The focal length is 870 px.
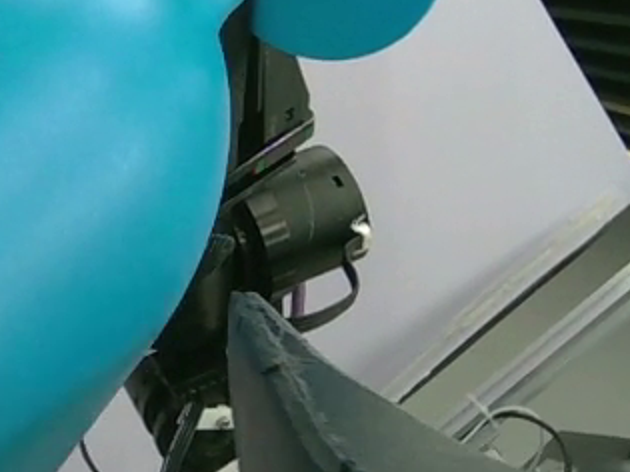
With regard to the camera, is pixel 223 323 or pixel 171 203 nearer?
pixel 171 203

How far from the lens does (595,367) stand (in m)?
0.92

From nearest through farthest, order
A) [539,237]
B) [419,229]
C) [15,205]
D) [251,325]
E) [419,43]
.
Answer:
1. [15,205]
2. [251,325]
3. [419,43]
4. [419,229]
5. [539,237]

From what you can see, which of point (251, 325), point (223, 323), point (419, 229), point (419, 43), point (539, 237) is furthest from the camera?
point (539, 237)

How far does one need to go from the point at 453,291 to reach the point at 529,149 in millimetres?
174

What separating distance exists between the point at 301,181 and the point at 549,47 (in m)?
0.64

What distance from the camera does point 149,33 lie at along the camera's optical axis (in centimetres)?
13.4

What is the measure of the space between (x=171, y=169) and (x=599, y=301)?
865mm

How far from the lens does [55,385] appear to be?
0.352 feet

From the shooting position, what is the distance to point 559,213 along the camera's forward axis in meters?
1.04

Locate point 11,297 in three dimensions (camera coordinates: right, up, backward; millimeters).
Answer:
(-36, -7, -98)

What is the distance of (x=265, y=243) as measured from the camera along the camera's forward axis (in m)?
0.37

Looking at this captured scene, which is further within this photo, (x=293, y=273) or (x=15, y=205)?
(x=293, y=273)

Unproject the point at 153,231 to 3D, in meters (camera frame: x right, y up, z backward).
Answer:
(-0.023, 0.001, -0.123)

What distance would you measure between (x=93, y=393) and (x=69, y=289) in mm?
19

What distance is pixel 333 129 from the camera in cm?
88.4

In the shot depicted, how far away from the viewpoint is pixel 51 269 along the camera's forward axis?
4.08 inches

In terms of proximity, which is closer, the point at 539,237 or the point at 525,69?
the point at 525,69

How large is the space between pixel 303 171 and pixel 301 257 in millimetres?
37

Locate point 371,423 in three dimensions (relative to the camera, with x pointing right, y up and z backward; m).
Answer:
(0.005, -0.019, -0.090)

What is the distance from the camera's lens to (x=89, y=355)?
11.3 centimetres

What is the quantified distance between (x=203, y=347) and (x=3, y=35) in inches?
11.06

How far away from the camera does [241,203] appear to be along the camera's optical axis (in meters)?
0.37
